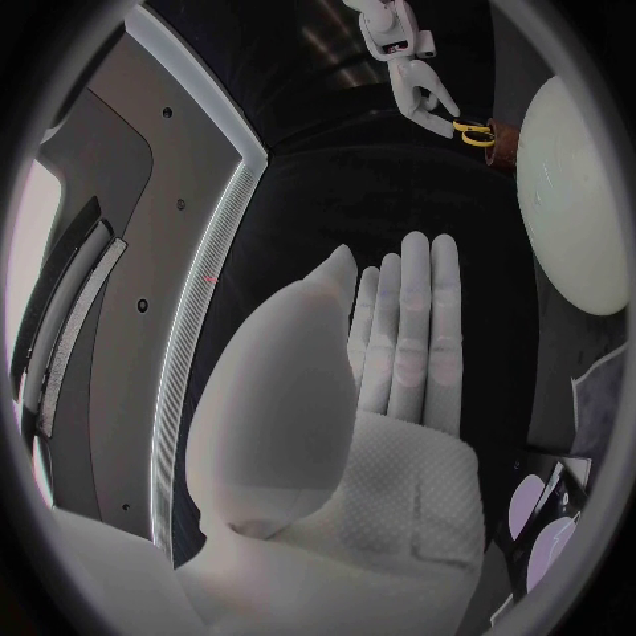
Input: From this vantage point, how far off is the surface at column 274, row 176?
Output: Approximately 118.6 centimeters.
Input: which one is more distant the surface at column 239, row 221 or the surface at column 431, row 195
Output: The surface at column 239, row 221.
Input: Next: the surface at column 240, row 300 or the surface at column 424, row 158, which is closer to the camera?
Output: The surface at column 424, row 158.
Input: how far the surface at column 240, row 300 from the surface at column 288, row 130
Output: Approximately 105.9 centimeters.
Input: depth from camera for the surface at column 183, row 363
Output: Approximately 111.6 centimeters.
